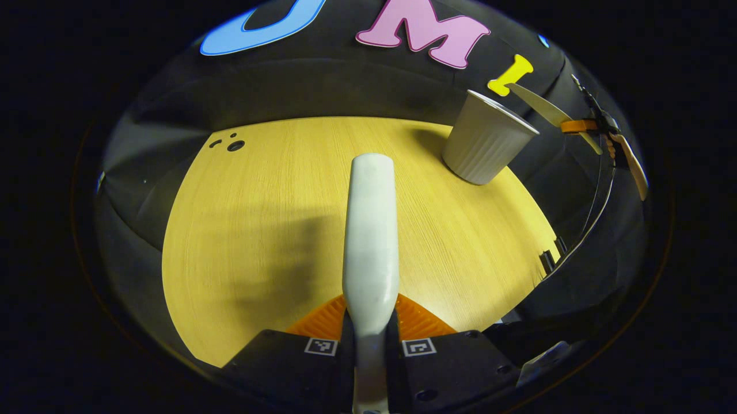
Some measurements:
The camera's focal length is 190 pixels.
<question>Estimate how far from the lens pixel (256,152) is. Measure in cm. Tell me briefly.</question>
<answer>Pixel (256,152) lies at roughly 36.9 centimeters from the camera.</answer>
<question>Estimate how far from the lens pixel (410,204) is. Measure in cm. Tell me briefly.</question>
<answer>Pixel (410,204) lies at roughly 34.8 centimeters from the camera.</answer>
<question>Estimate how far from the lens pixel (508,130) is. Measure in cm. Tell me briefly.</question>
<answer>Pixel (508,130) lies at roughly 26.8 centimeters from the camera.</answer>
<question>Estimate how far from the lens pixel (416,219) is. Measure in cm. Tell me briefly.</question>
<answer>Pixel (416,219) lies at roughly 33.0 centimeters from the camera.</answer>
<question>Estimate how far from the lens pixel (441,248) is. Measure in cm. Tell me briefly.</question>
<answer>Pixel (441,248) lies at roughly 30.2 centimeters from the camera.</answer>
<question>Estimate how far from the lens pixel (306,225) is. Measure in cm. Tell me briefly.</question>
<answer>Pixel (306,225) lies at roughly 28.6 centimeters from the camera.</answer>
